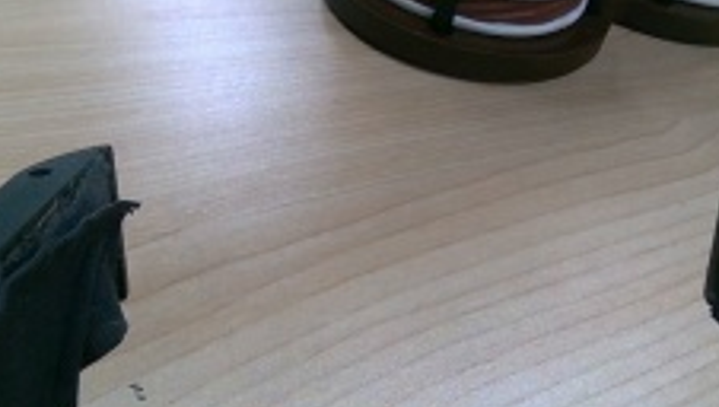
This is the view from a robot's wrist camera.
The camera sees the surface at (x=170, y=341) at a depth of 14.2 cm.
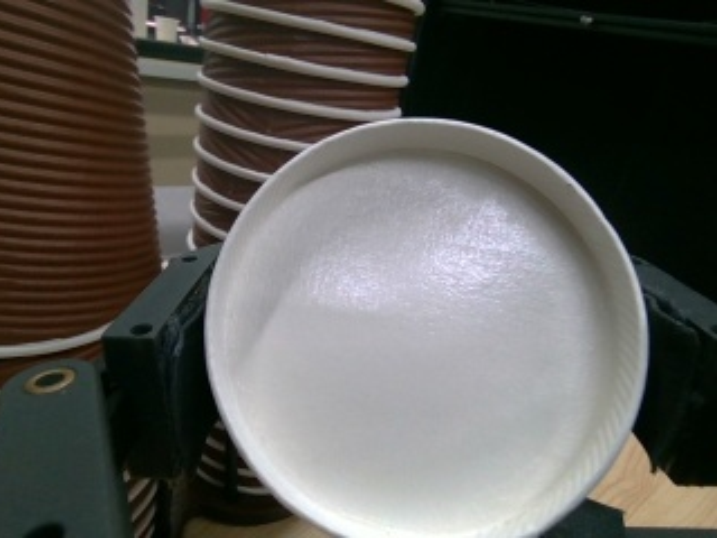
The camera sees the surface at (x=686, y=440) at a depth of 7.6 cm.
